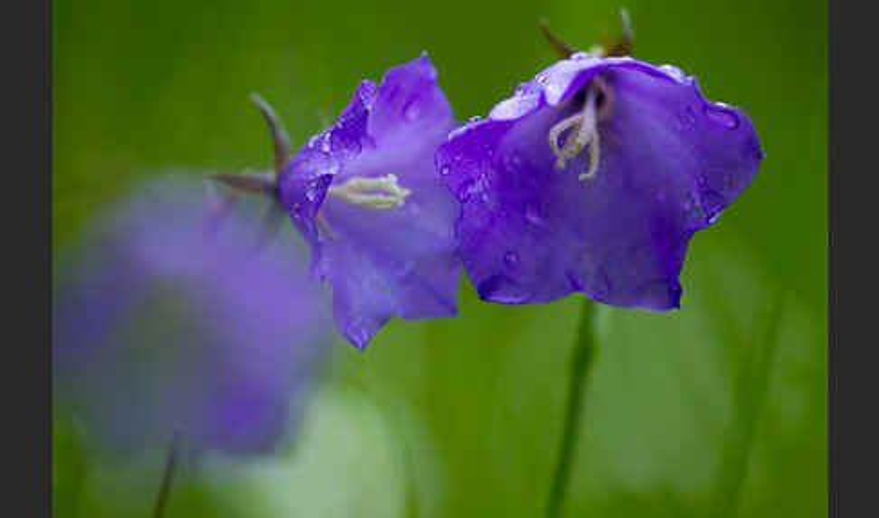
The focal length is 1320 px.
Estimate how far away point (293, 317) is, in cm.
21.9
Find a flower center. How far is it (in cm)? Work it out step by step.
Pixel: (583, 129)
Opposite edges: (561, 169), (603, 80)
Span in pixels = sqrt((603 - 561)^2 + (169 - 80)^2) = 98 px
True span: about 1.3 cm
Depth = focal length * true span / span in pixels = 1320 * 1.3 / 98 = 17.5 cm
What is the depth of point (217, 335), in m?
0.21
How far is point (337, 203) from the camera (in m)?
0.19
